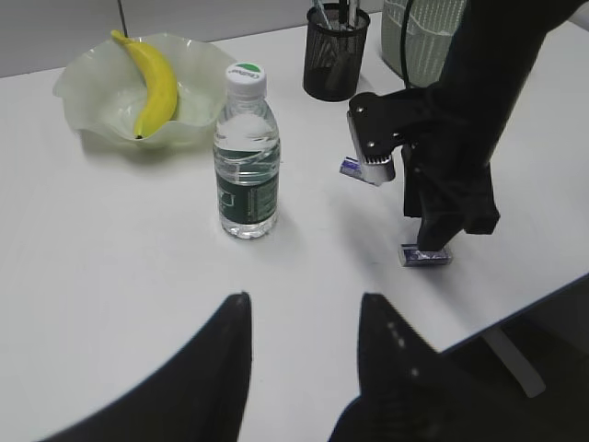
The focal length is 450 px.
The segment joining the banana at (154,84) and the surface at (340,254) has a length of thirty-two centimetres.
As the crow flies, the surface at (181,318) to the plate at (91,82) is thirty-four centimetres.
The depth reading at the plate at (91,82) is fifty-six centimetres.
